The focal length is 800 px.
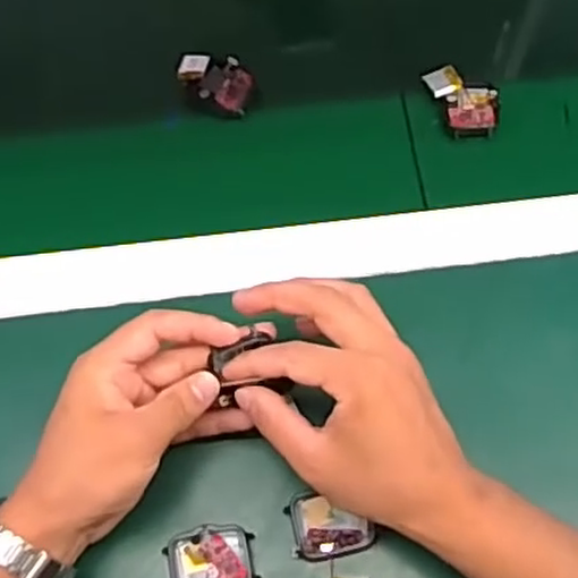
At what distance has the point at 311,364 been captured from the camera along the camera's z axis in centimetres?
38.2

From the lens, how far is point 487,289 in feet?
1.600

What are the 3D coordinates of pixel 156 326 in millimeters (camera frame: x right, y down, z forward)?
(-65, 19, 396)

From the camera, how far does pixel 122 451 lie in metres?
0.378

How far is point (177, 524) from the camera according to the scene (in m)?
0.430

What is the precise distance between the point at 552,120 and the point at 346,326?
254 millimetres

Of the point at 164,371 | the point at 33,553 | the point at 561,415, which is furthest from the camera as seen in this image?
the point at 561,415

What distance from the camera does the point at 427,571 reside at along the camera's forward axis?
421mm

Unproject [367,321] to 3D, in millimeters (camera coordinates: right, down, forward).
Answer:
(39, 16, 396)

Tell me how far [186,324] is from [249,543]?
127 millimetres

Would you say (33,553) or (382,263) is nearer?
(33,553)

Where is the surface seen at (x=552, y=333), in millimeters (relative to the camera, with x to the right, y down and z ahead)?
(158, 27, 476)

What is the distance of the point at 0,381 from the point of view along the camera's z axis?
18.44 inches

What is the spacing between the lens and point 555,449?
17.81 inches

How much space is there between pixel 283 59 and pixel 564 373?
0.794 metres

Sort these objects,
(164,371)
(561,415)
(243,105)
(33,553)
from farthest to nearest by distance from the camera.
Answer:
1. (243,105)
2. (561,415)
3. (164,371)
4. (33,553)

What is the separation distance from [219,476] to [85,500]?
88mm

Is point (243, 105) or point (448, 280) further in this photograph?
point (243, 105)

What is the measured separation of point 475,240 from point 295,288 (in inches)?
5.82

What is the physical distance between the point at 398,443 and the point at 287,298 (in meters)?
0.092

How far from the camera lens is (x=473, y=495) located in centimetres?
37.0

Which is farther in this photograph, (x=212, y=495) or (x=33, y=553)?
(x=212, y=495)

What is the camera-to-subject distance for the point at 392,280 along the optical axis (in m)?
0.492
